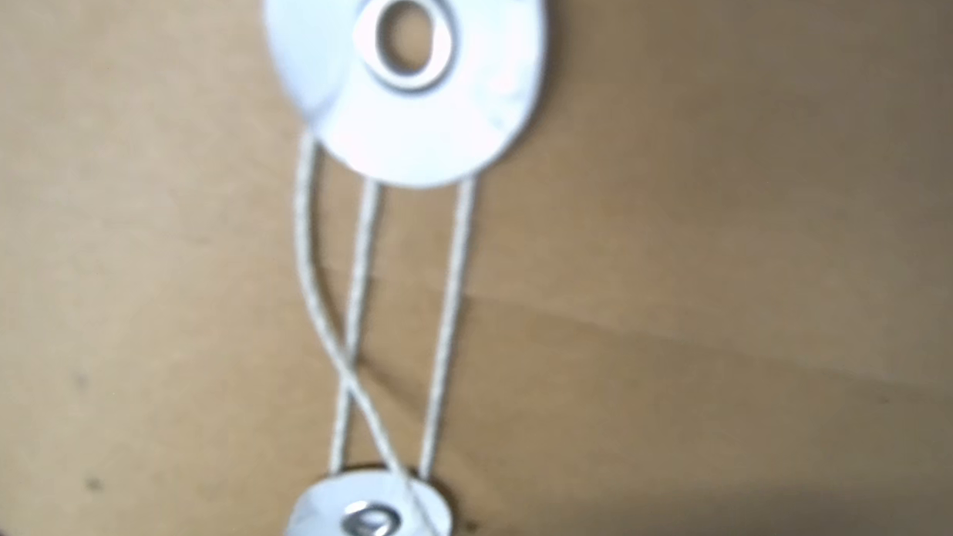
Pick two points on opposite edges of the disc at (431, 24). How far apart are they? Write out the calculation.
Physical size ≈ 2.7 cm
Edges: (266, 24), (545, 24)
Size in pixels = 545 - 266 = 279 px
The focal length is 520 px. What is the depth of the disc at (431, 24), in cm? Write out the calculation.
Distance from the camera = focal length * physical size / size in pixels = 520 * 2.7 / 279 = 5.0 cm
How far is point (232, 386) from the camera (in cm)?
7.2
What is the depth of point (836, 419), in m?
0.076
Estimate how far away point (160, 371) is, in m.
0.069
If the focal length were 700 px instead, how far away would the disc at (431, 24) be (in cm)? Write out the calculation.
Distance from the camera = focal length * physical size / size in pixels = 700 * 2.7 / 279 = 6.8 cm
